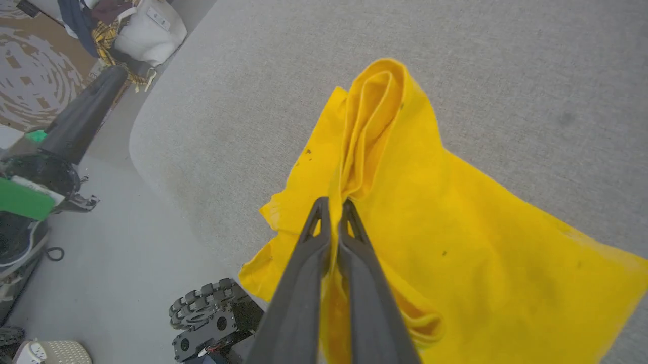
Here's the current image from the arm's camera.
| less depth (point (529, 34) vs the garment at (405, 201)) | garment at (405, 201) |
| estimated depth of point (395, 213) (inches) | 7 |
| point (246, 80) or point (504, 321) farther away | point (246, 80) |
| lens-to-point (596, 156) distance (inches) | 6 |
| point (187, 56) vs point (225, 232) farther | point (187, 56) |
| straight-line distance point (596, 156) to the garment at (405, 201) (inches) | 5 |
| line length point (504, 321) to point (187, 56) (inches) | 21 |
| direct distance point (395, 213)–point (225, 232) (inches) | 8 |
